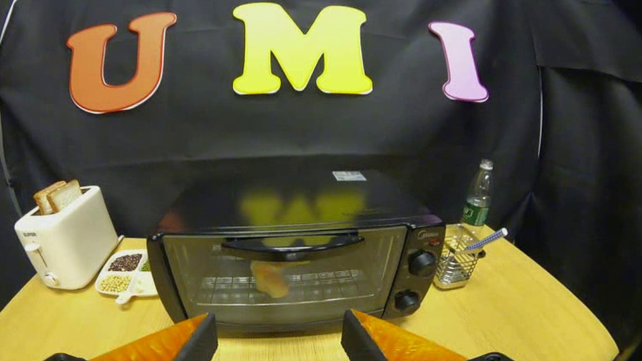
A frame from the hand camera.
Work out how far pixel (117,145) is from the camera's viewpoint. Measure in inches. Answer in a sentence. It's about 20.3in away.
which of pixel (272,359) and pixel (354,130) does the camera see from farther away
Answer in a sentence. Pixel (354,130) is more distant.
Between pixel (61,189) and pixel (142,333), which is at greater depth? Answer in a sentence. Pixel (61,189) is deeper.
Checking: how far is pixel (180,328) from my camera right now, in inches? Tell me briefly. 4.2in or so.
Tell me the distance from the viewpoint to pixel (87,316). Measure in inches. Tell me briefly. Approximately 10.2in.
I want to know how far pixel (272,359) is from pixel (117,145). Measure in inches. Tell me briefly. Roughly 23.6in in a straight line.
